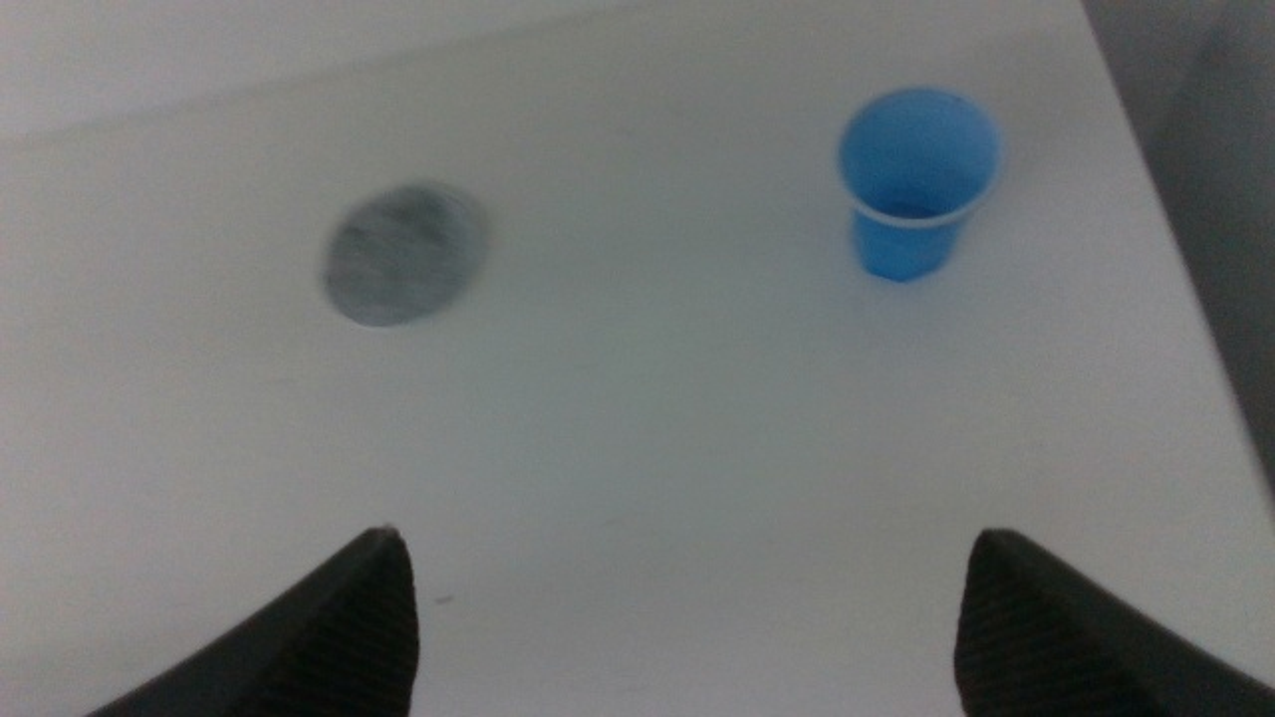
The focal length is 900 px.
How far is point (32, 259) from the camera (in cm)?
57.9
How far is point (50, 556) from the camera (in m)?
0.484
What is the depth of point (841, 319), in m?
0.456
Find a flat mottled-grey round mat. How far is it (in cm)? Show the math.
Location: (401, 253)
Endpoints: (325, 286), (486, 222)
Size in the image = sqrt((486 - 325)^2 + (286 - 222)^2) = 173 px
Physical size ≈ 10.1 cm
Distance = focal length * physical size / size in the image = 900 * 10.1 / 173 = 52.5 cm
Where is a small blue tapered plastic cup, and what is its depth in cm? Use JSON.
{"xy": [915, 180], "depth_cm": 43.9}
